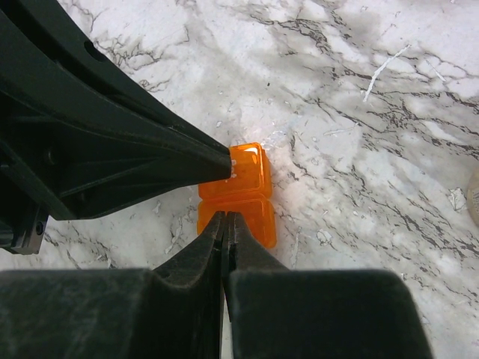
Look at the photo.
fingertips → the translucent bright orange plastic box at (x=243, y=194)	15 mm.
